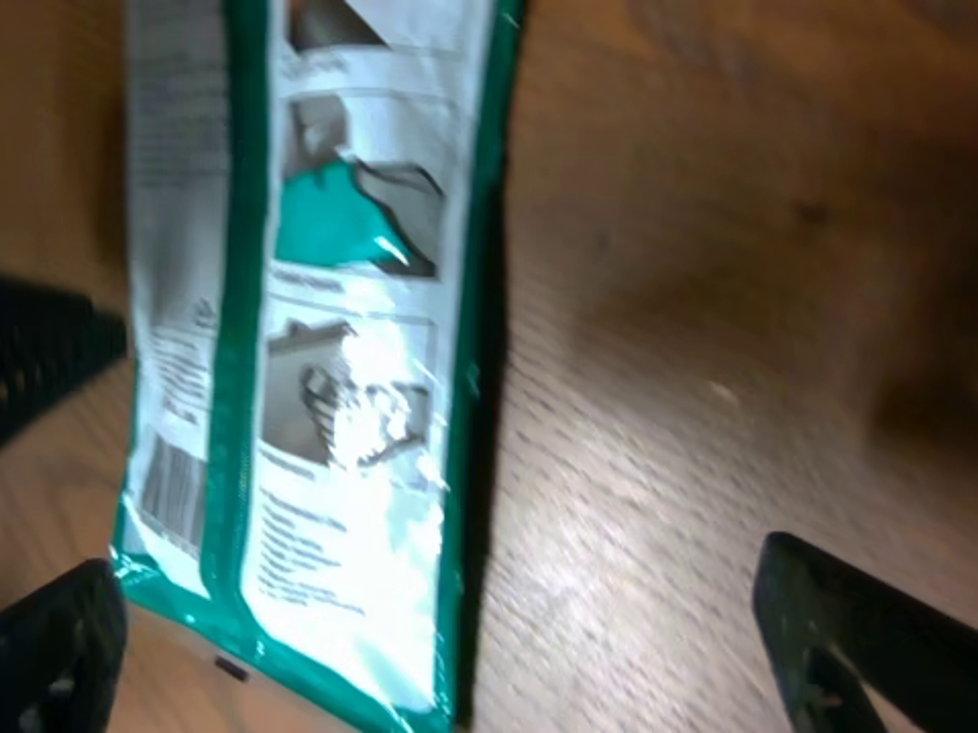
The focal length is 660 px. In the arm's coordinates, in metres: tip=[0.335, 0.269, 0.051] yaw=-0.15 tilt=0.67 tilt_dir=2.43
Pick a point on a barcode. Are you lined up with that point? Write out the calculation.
Barcode: pixel (176, 475)
Going straight down, the gripper lands at: (578, 501)
Gap right in the picture ≈ -0.118 m
Gap up in the picture ≈ -0.007 m, after correcting for the viewing angle (in raw pixels, the point is above the landing spot)
Picture right, in the arm's axes = (cos(yaw), sin(yaw)) = (cos(-0.15), sin(-0.15)) = (0.989, -0.149)
Picture up, in the arm's axes = (-sin(yaw), cos(yaw)) = (0.149, 0.989)
Move = gap right × picture right + gap up × picture up = -0.118 × (0.989, -0.149) + (-0.007) × (0.149, 0.989) = (-0.118, 0.011) m
Goal = tip + move = (0.335, 0.269) + (-0.118, 0.011) = (0.217, 0.280) m
Length of the move = √((-0.118)² + 0.011²) = 0.119 m
Lined up (within 0.02 m)? 0.119 ≥ 0.02, so no
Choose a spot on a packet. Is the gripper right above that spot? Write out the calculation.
Packet: pixel (316, 104)
Going straight down, the gripper lands at: (578, 501)
Gap right in the picture ≈ -0.059 m
Gap up in the picture ≈ 0.090 m
Picture right, in the arm's axes = (cos(yaw), sin(yaw)) = (cos(-0.15), sin(-0.15)) = (0.989, -0.149)
Picture up, in the arm's axes = (-sin(yaw), cos(yaw)) = (0.149, 0.989)
Move = gap right × picture right + gap up × picture up = -0.059 × (0.989, -0.149) + 0.090 × (0.149, 0.989) = (-0.045, 0.098) m
Goal = tip + move = (0.335, 0.269) + (-0.045, 0.098) = (0.290, 0.367) m
Length of the move = √((-0.045)² + 0.098²) = 0.108 m
Lined up (within 0.02 m)? 0.108 ≥ 0.02, so no
